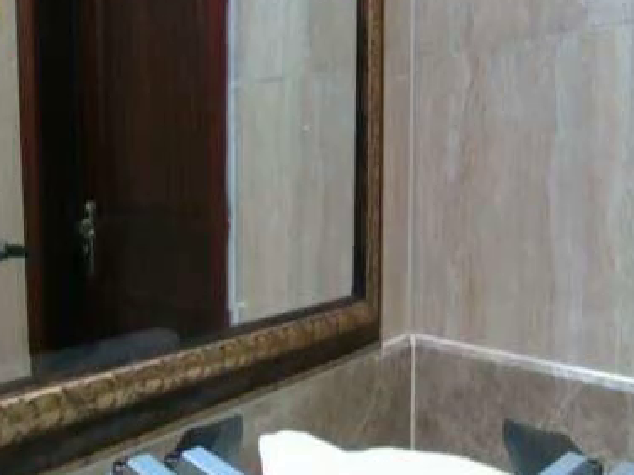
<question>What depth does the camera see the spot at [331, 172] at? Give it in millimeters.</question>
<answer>About 850 mm from the camera.</answer>
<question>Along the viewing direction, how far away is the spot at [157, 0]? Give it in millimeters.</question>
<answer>It's about 1275 mm away.</answer>
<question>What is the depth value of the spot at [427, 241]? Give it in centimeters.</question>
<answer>It's roughly 73.6 cm from the lens.</answer>
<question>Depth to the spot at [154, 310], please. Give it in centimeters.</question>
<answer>Maybe 132.8 cm.</answer>
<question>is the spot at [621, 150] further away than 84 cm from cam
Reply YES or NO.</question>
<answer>NO</answer>
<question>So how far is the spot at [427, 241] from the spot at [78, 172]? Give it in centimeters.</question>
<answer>~108.1 cm</answer>
